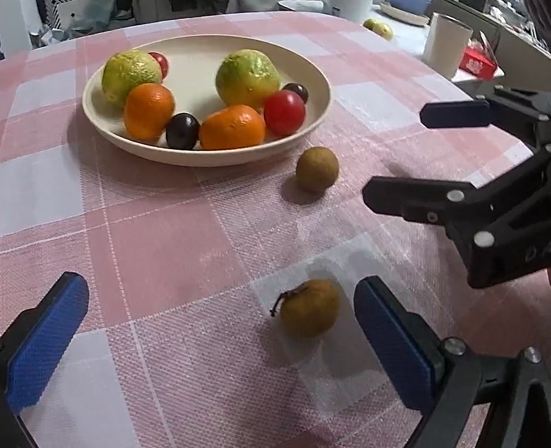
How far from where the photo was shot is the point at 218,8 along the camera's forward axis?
43.63 inches

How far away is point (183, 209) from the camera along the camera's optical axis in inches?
8.38

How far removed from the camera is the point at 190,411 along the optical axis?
135 millimetres

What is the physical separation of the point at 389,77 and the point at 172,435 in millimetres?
458

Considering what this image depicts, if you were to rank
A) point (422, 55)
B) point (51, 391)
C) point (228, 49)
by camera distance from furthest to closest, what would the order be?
point (422, 55)
point (228, 49)
point (51, 391)

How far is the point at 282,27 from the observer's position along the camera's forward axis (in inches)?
19.01

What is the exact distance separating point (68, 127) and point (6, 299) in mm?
182

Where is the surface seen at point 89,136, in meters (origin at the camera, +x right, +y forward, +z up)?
(-0.165, 0.246, 0.076)

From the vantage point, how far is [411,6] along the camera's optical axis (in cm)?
104.1

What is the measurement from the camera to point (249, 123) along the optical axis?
8.68 inches

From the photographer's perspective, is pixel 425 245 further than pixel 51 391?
Yes

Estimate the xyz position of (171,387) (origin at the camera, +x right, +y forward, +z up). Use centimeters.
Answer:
(-4.8, 14.1, -8.4)

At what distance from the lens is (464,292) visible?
0.20 metres

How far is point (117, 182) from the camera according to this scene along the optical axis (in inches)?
8.61

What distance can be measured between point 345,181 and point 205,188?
0.360 feet

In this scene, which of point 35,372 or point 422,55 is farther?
point 422,55

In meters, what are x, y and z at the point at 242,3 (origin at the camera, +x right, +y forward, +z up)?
(-0.113, 1.197, 0.983)

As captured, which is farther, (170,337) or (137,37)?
(137,37)

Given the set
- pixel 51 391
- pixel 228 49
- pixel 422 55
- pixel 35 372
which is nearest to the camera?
pixel 35 372

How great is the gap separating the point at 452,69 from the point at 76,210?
891mm

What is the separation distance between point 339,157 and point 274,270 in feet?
0.42

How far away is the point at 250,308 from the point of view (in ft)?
0.58

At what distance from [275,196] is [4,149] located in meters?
0.26
